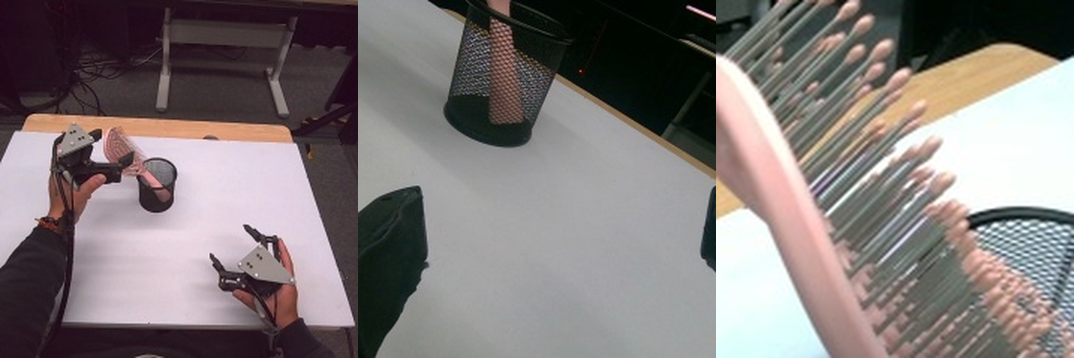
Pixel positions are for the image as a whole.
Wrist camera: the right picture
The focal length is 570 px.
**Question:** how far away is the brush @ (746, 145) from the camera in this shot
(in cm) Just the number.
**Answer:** 7.6

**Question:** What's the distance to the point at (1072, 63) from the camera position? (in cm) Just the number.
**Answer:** 56.8

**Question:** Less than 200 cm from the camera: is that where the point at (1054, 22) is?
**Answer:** yes

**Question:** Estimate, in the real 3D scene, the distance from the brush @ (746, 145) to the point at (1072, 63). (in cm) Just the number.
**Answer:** 53.9

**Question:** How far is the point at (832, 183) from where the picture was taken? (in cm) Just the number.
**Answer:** 8.5

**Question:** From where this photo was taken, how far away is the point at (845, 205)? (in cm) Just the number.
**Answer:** 8.5

